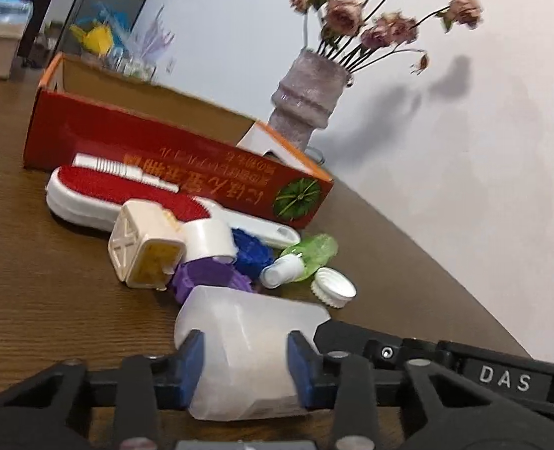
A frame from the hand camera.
Question: How far into the scene is pixel [538, 394], counting from the camera in inches? No need to be exact.
Answer: 4 in

Question: Can you tell how much farther the camera is from pixel [201, 146] than from pixel [97, 358] in inches? No need to be exact.
Answer: 7 in

Question: If I'm looking through this camera, how far away is pixel [275, 80] in inches? No need to be exact.
Answer: 48 in

Question: distance from camera to pixel [89, 185] in inches? No need to be exact.
Answer: 9 in

Question: Distance of pixel [538, 394] relative to pixel [241, 0] in inches? No need to be exact.
Answer: 70 in

Question: Please compute the straight-line distance between pixel [275, 80] and pixel [97, 358]. (Unit: inches) No need to be exact.
Answer: 48 in

Question: Report the point-to-point distance between pixel [201, 146] and pixel [89, 185]. (Unit: inches) No need to be exact.
Answer: 5 in

Question: From the viewpoint of this shot, is pixel [206, 398] under 10 in away? Write 1 for yes and 0 for no.
Answer: 1

